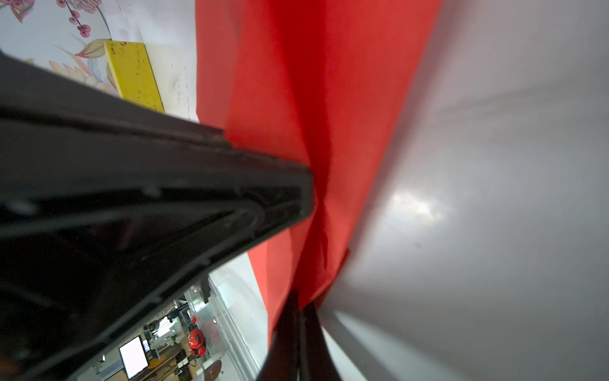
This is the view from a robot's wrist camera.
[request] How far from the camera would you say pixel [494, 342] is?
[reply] 0.043 m.
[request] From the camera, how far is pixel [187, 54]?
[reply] 0.124 m.
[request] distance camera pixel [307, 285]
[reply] 0.079 m.
